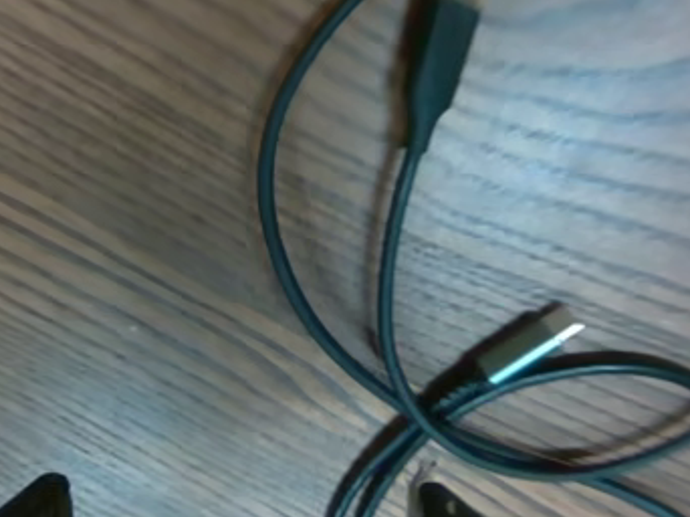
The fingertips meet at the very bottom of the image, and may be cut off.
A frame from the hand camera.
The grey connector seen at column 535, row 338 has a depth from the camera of 7 inches.
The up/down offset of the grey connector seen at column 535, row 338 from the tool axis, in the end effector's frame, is 1 inch down.
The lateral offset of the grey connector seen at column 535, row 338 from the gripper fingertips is 3 inches right.
